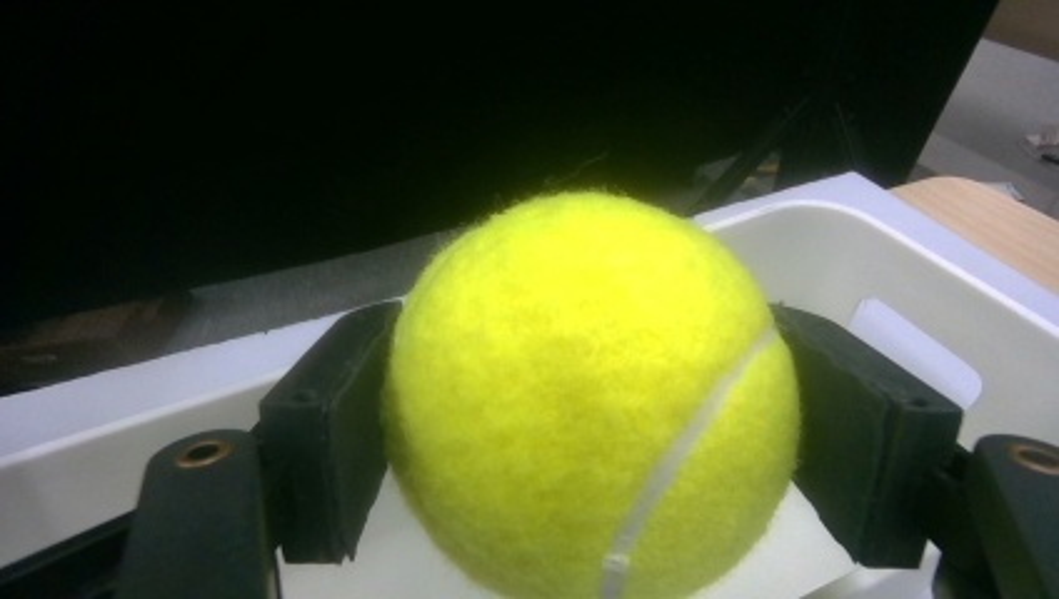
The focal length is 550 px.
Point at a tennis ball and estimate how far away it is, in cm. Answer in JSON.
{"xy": [590, 395], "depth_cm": 6.9}
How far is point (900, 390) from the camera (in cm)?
6.9
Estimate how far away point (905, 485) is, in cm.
6.8
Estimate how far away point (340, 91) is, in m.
0.946
